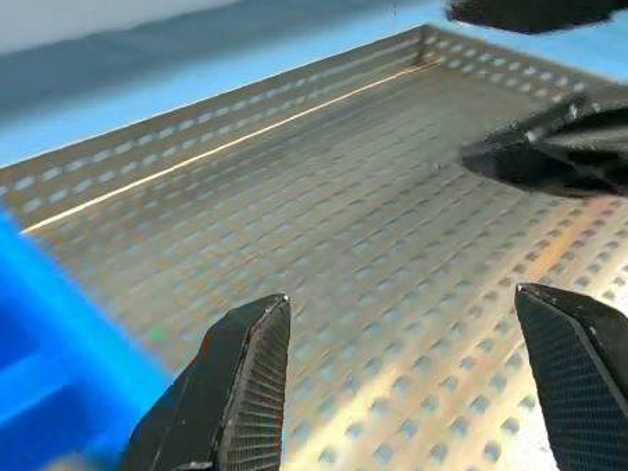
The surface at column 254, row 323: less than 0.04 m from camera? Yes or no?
No
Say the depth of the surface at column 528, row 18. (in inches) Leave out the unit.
6.6
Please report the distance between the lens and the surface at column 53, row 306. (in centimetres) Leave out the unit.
21.4
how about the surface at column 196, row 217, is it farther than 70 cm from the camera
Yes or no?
No
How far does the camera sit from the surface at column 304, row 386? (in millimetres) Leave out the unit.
231
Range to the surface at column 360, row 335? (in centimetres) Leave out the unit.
25.4
